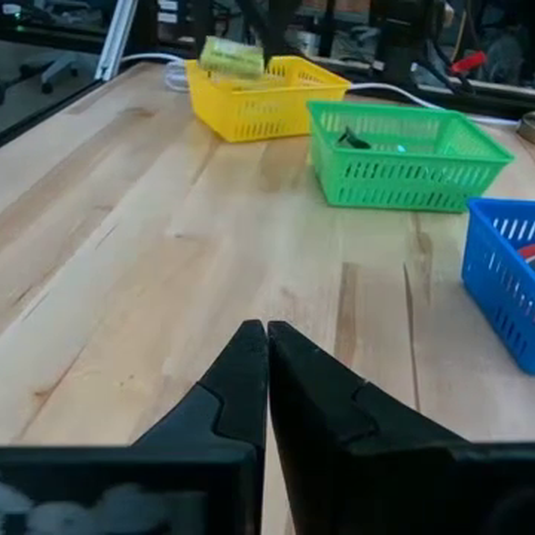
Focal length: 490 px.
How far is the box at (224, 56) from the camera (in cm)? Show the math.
Real span: about 6.5 cm
Edge pixels: (200, 51), (263, 65)
Apparent span = sqrt((263 - 200)^2 + (65 - 51)^2) = 65 px
Distance = focal length * real span / apparent span = 490 * 6.5 / 65 = 49.0 cm
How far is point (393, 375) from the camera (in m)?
0.27
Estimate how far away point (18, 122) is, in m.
0.50
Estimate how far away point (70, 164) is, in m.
0.43
